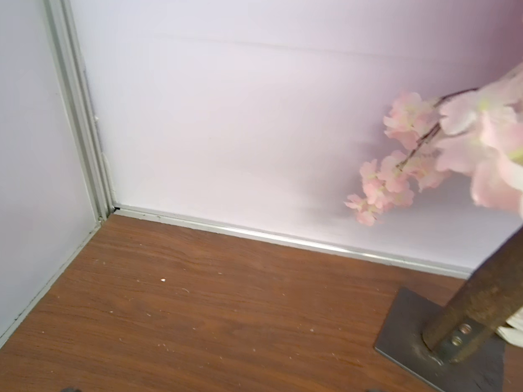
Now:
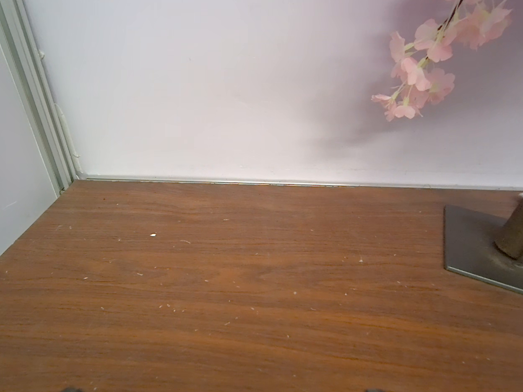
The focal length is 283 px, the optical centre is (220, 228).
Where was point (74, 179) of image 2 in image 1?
[110, 209]
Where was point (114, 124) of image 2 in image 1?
[144, 174]
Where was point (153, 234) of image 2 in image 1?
[163, 279]
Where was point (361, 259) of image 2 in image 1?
[311, 329]
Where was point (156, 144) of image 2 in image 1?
[176, 193]
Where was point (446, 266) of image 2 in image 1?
[375, 346]
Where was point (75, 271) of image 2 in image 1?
[104, 304]
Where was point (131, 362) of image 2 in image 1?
[134, 384]
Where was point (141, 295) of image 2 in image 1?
[147, 333]
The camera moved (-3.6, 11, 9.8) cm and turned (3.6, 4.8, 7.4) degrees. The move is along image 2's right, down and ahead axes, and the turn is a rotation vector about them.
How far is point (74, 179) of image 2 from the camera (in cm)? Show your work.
Match in image 1: (110, 209)
Lens distortion: small
With the camera's turn undone = (110, 209) rotated by (-3.6, -4.8, -7.4) degrees = (81, 243)
Parallax in y = 243 - 179 = 64 px
Pixels from centre = 243 - 228 = 15 px
Depth = (focal length * move down - pixels from centre * move ahead) / parallax = (283 * 11 - 15 * 9.8) / 64 = (3113 - 147) / 64 = 2966 / 64 = 46.3 cm
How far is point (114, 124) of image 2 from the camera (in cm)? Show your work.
Match in image 1: (144, 174)
Lens distortion: small, but non-square pixels can throw off triangulation
Depth by eye ≈ 43.6 cm
